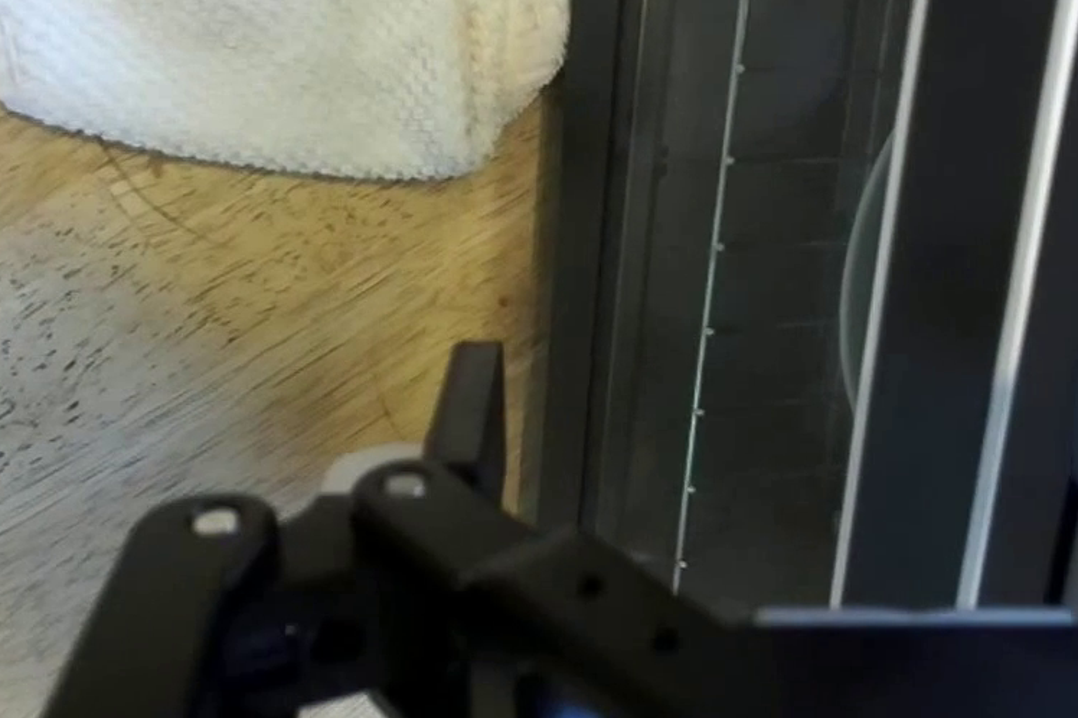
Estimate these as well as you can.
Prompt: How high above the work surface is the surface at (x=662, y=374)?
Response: Its height is 5.4 centimetres.

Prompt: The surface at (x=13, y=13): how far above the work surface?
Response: Its height is 1.6 centimetres.

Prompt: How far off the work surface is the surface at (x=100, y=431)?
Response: Its height is 0.0 centimetres.

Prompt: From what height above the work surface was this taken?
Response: The camera is at 31.9 centimetres.

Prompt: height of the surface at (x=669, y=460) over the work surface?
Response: It's 5.5 centimetres up.

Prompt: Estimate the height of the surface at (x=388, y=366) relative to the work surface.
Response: Its height is 0.0 centimetres.

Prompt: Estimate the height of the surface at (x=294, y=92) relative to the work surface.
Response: It's 1.6 centimetres up.

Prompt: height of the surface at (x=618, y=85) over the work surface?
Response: It's 4.2 centimetres up.

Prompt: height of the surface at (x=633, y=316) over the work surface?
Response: Its height is 4.8 centimetres.

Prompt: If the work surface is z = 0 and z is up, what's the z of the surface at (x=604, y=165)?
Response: Its height is 3.5 centimetres.

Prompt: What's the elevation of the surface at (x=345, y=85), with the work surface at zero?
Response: It's 1.8 centimetres up.

